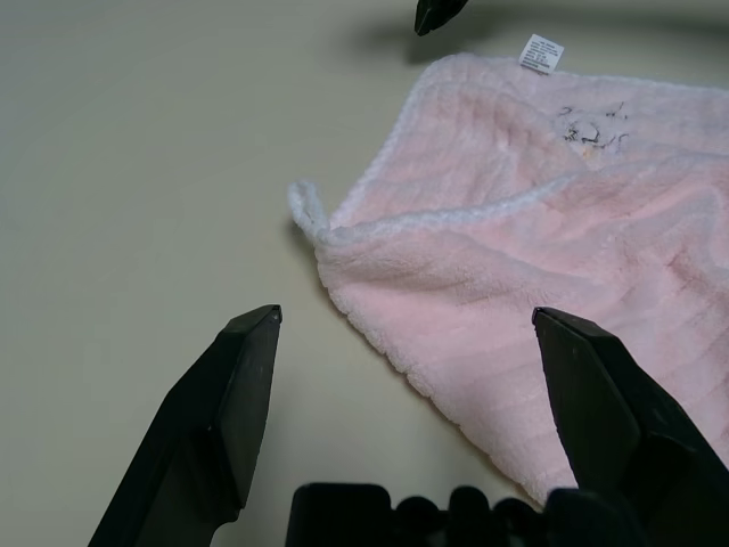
What depth would a depth sensor at the camera report for the surface at (x=388, y=17)? Tell me briefly. -> Roughly 40.9 cm from the viewpoint.
Give me the range from the camera to the surface at (x=308, y=39). Answer in a sentence. -> It's about 39.3 cm away.
Work out whether the surface at (x=410, y=238) or the surface at (x=332, y=23) is the more distant one. Answer in a sentence. -> The surface at (x=332, y=23) sits farther back.
Which is farther from the spot the photo was taken from, the surface at (x=436, y=42) or the surface at (x=510, y=397)? Tell me briefly. -> The surface at (x=436, y=42), I'd say.
Straight-line distance, the surface at (x=332, y=23) to the surface at (x=308, y=39)? Tell me briefly. -> Straight line: 3.5 cm.
In three-dimensional space, how far apart are the surface at (x=510, y=397) and the surface at (x=359, y=308)? Tell me briefly. -> About 7.6 cm, straight-line.
